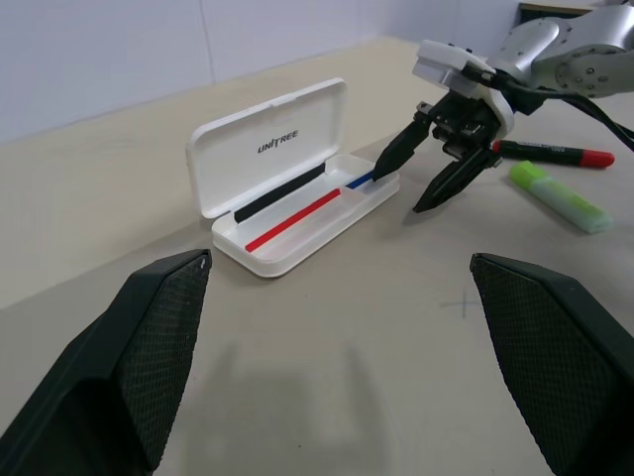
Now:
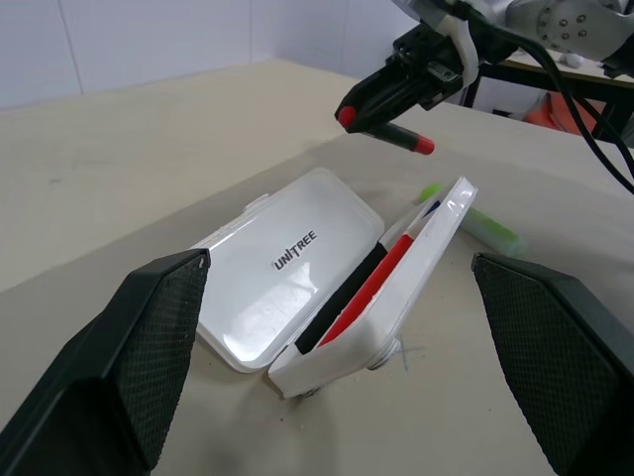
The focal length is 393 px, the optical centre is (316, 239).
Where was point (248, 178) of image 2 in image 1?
[348, 153]
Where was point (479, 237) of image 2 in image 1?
[562, 212]
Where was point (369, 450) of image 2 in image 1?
[421, 367]
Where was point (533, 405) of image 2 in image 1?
on the gripper
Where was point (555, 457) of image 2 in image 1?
on the gripper
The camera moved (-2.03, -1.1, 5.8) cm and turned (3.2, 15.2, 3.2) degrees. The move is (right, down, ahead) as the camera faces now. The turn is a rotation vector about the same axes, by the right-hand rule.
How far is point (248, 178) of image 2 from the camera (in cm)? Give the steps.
In image 1: (348, 153)
Lens distortion: small
Without the rotation = (348, 153) rotated by (-3.2, -15.2, -3.2) degrees = (239, 176)
Parallax in x = 239 - 248 = -9 px, too small to triangulate
Depth ~ 41.4 cm
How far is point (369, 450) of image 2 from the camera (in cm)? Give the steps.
In image 1: (421, 367)
Lens distortion: small
Without the rotation = (421, 367) rotated by (-3.2, -15.2, -3.2) degrees = (323, 384)
Parallax in y = 384 - 450 = -66 px
Pixels from centre = 384 - 239 = 145 px
Depth = (focal length * move down - pixels from centre * move ahead) / parallax = (393 * (-1.1) - 145 * 5.8) / (-66) = (-432.3 - 841) / (-66) = -1273.3 / (-66) = 19.3 cm
